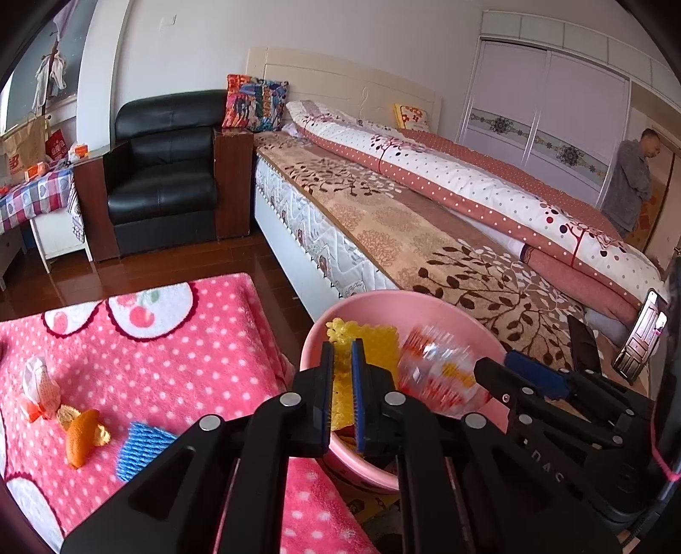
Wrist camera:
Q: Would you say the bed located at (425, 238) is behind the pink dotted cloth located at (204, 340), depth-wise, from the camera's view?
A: yes
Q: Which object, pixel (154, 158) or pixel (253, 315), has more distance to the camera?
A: Pixel (154, 158).
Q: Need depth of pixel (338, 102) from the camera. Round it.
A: About 61 inches from the camera.
